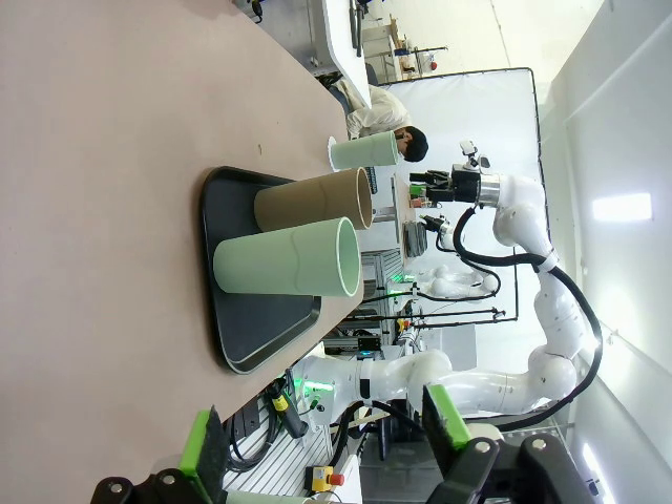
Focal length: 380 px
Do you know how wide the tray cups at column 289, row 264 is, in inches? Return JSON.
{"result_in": 2.8}
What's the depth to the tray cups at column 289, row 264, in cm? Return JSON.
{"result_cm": 39.6}
